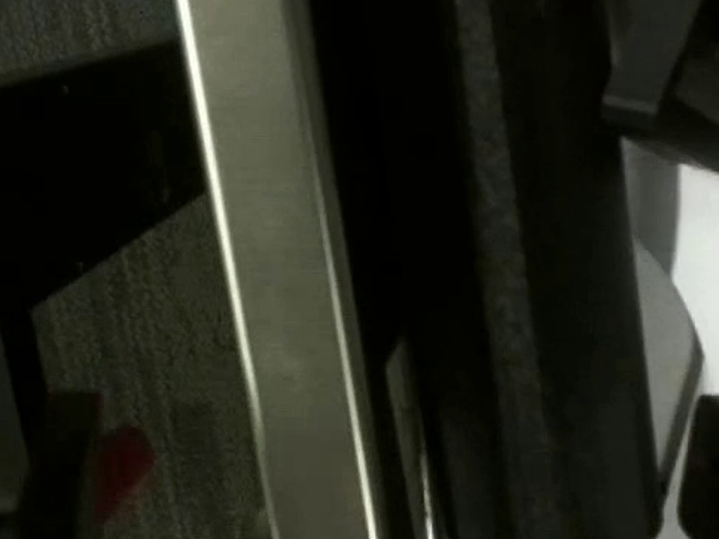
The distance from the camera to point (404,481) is 19 cm.
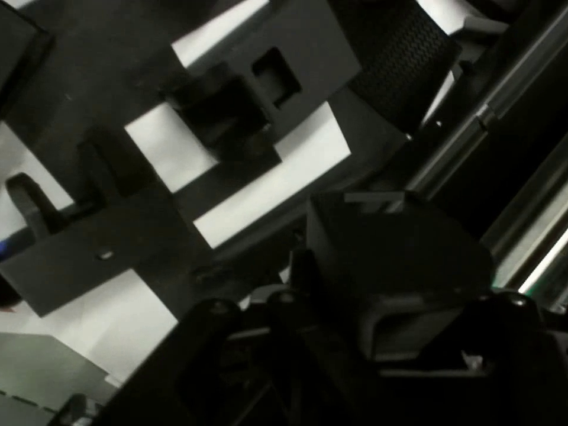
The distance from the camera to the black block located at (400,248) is 12 cm.
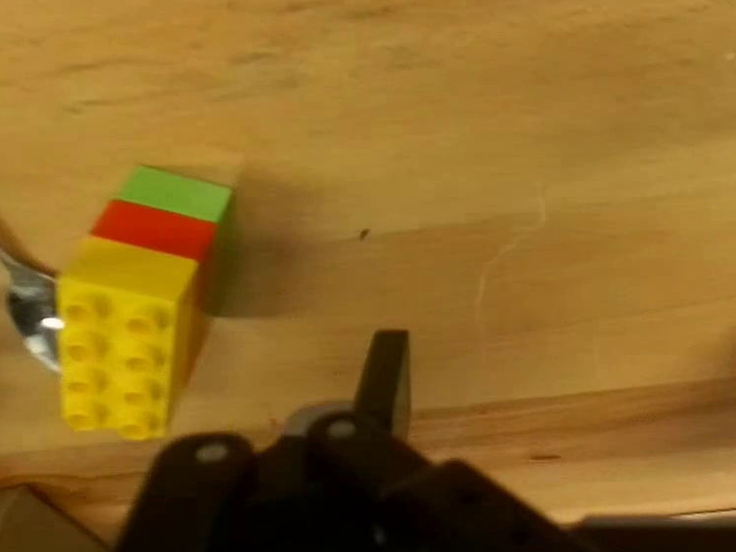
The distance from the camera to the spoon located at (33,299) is 29 cm.
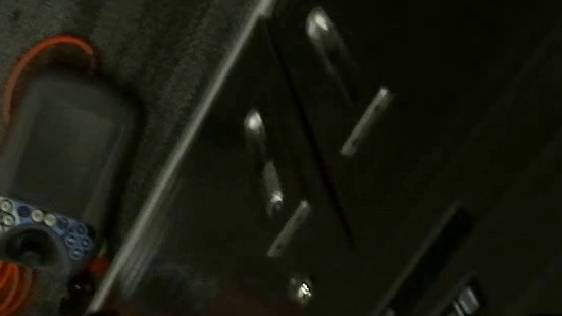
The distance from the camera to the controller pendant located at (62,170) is 95 cm.
